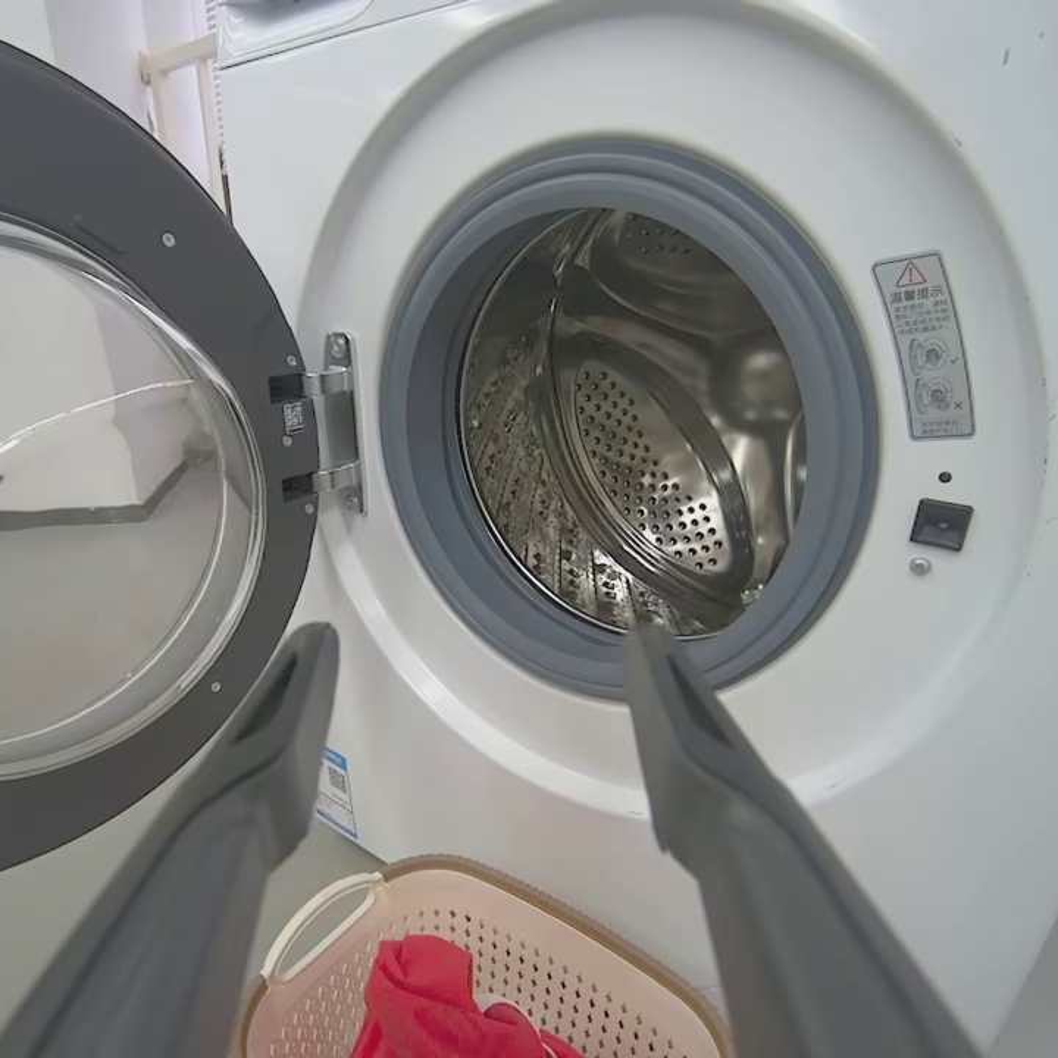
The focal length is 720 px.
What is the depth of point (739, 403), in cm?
72.5
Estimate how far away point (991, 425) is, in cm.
30.8
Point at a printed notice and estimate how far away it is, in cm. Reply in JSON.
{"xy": [911, 281], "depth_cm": 30.9}
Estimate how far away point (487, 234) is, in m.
0.436
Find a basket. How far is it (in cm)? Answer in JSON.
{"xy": [592, 989], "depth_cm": 52.8}
